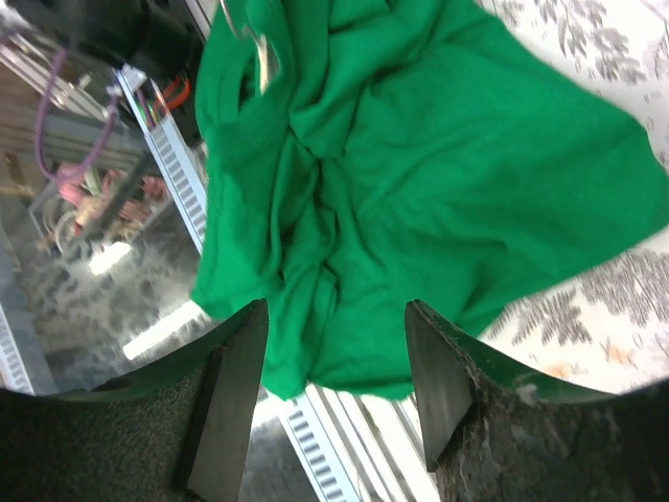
For point (70, 117) and point (225, 199), whose distance to the camera is larger? Answer: point (70, 117)
Point (577, 69) closer than 60 cm to the lens? (yes/no) Answer: yes
For this image, determine the depth of point (514, 305). Answer: approximately 31.7 cm
For point (150, 442) and point (134, 317), which is farther from the camera? Answer: point (134, 317)
